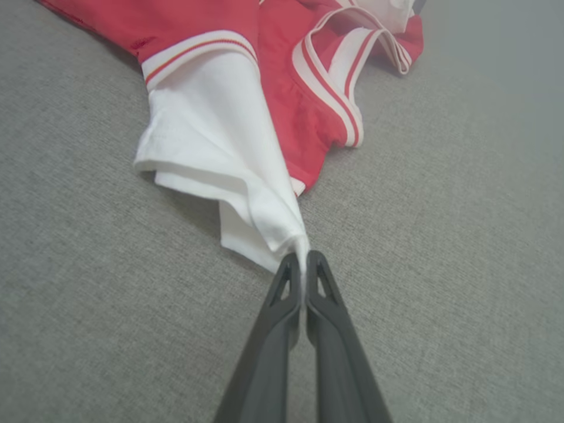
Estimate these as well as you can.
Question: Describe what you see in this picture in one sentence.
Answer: A dark two-fingered gripper holds a white piece of cloth that is part of a crumpled red and white garment with striped trim, lying on a grey textured surface.

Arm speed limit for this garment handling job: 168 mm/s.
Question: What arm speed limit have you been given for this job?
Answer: The arm speed limit for this job is 168 mm/s.

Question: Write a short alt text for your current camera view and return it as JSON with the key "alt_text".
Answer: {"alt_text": "Dark gripper jaws pinching the white part of a red and white garment on a grey surface"}

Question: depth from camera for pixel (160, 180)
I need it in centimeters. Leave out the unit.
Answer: 13

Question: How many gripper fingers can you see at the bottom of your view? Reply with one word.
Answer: Two

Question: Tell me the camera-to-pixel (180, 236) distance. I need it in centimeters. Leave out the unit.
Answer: 13

